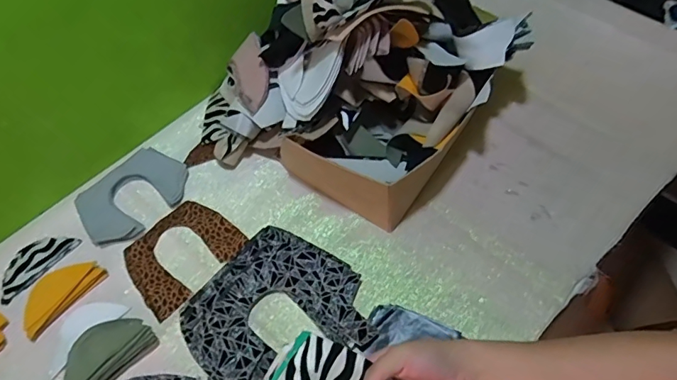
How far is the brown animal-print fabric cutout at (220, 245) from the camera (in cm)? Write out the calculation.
Endpoints: (143, 300), (229, 220)
Real span ≈ 15.8 cm
Span in the image = √((229 − 143)² + (300 − 220)²) = 117 px
Focal length ≈ 480 px
Distance = focal length × real span / span in the image = 480 × 15.8 / 117 = 64.8 cm
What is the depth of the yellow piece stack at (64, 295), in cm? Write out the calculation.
Endpoints: (23, 328), (97, 263)
Real span ≈ 12.7 cm
Span in the image = √((97 − 23)² + (328 − 263)²) = 98 px
Distance = focal length × real span / span in the image = 480 × 12.7 / 98 = 62.2 cm
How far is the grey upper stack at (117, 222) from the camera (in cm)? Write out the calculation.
Endpoints: (87, 233), (182, 162)
Real span ≈ 17.2 cm
Span in the image = √((182 − 87)² + (233 − 162)²) = 119 px
Distance = focal length × real span / span in the image = 480 × 17.2 / 119 = 69.4 cm
